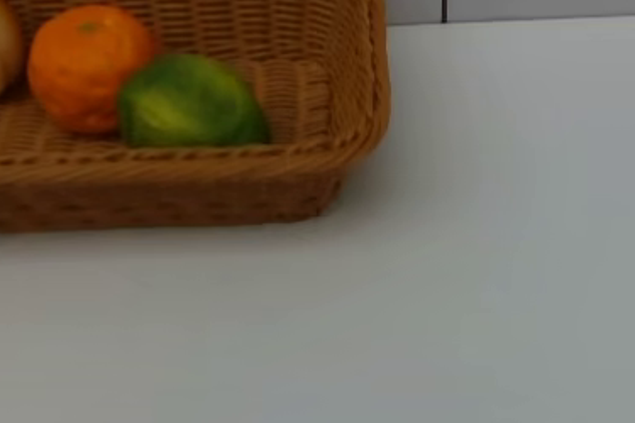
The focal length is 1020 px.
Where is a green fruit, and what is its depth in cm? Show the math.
Pixel: (188, 98)
Edge pixels: (119, 100), (254, 100)
Size in the image = 254 − 119 = 135 px
True size ≈ 6.8 cm
Depth = focal length × true size ÷ size in the image = 1020 × 6.8 ÷ 135 = 51.4 cm
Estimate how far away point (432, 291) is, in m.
0.509
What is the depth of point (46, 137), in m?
0.591
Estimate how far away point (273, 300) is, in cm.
50.9
